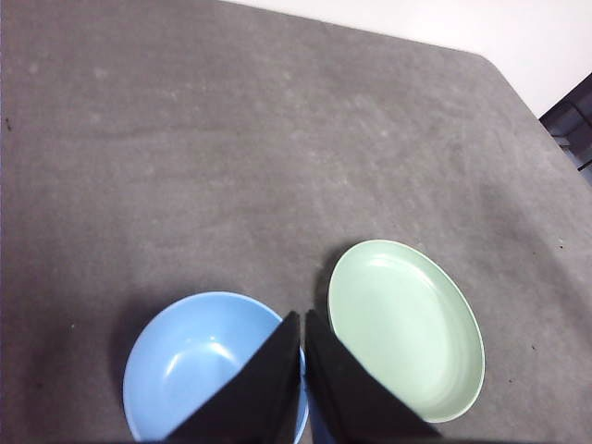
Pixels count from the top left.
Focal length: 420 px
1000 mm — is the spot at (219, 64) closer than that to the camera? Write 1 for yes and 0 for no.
1
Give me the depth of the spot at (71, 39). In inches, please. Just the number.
19.3
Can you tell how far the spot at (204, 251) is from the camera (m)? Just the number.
0.416
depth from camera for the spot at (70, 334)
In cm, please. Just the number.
32.6
